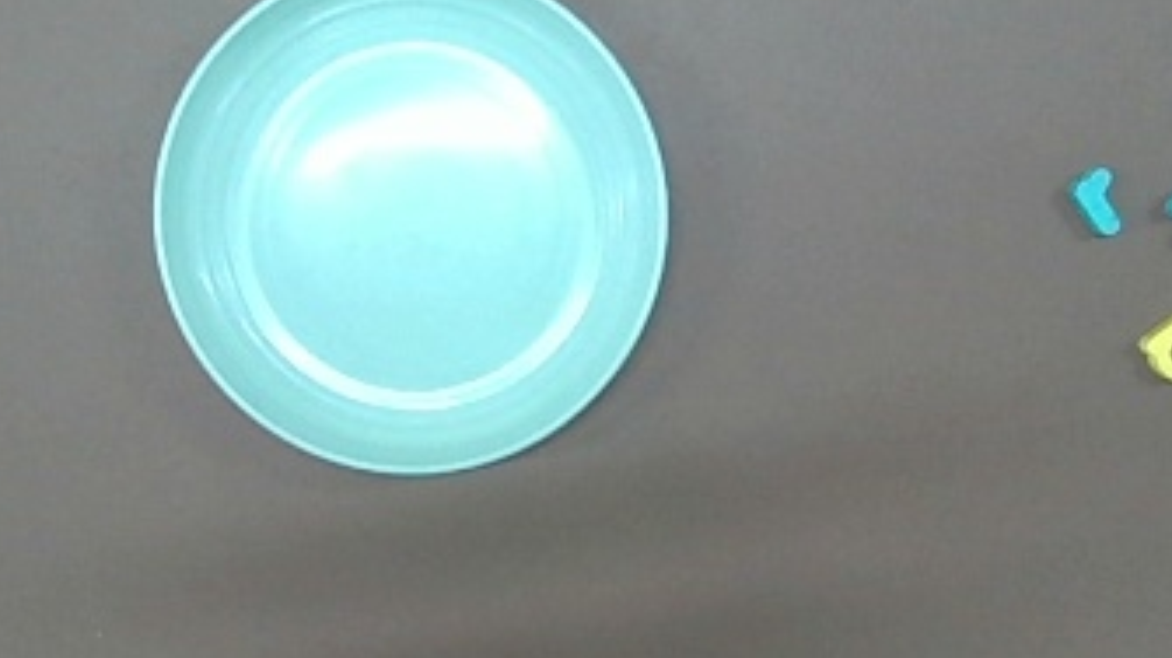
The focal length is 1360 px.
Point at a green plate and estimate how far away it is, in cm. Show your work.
Position in the image: (407, 183)
Endpoints: (155, 213), (666, 213)
Span in pixels = 666 - 155 = 511 px
True span ≈ 19.7 cm
Distance = focal length × true span / span in pixels = 1360 × 19.7 / 511 = 52.4 cm
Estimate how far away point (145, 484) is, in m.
0.56
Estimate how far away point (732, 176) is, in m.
0.54
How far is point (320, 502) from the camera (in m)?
0.56
